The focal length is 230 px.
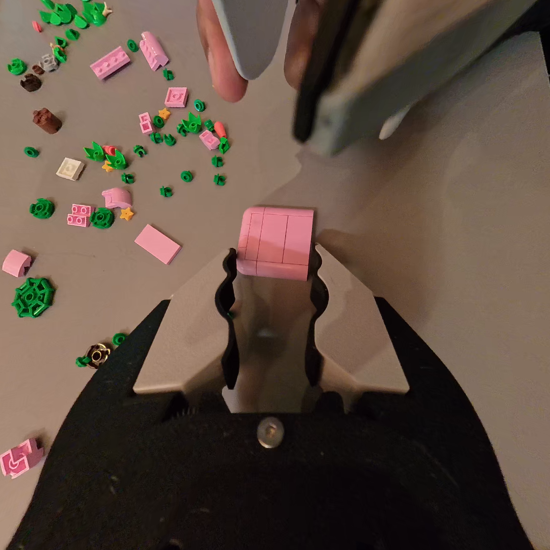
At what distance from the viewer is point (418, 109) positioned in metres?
0.166

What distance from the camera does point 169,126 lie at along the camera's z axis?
188mm

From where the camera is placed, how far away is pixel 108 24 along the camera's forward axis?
0.223 meters

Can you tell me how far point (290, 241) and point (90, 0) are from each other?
33.3 centimetres

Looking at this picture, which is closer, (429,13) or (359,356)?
(429,13)

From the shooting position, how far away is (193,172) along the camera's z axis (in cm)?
17.6

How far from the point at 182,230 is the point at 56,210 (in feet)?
0.358

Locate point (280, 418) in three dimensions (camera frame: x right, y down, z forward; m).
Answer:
(0.001, 0.033, 0.053)

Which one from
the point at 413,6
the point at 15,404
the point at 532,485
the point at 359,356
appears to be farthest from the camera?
the point at 15,404

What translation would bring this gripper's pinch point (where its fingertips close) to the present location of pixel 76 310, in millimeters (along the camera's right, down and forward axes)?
(-139, 40, 9)

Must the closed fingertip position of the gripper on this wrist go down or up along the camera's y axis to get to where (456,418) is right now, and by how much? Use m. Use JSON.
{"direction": "down", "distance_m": 0.050}

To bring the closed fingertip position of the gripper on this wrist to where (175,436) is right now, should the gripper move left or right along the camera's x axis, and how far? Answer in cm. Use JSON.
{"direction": "left", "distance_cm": 2.1}

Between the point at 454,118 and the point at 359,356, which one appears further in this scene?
the point at 454,118

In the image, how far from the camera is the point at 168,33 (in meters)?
0.211

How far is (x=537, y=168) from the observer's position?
14.7 cm

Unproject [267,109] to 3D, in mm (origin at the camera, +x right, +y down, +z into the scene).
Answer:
(-6, -129, 181)

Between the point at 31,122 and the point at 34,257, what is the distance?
0.431 feet

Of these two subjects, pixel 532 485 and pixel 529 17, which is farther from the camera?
pixel 529 17

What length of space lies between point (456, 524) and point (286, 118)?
0.702ft

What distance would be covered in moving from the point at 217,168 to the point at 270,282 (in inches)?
3.82

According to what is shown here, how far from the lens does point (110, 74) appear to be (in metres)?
0.207

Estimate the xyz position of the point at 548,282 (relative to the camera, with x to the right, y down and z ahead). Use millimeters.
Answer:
(156, 4, 132)

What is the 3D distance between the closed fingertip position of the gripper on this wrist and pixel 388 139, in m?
0.115

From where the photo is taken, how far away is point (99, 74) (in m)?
0.201

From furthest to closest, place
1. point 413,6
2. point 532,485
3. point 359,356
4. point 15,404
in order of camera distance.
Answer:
point 15,404 > point 532,485 > point 359,356 > point 413,6

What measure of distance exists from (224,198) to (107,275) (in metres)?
0.100

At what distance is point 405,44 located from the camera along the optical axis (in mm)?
37
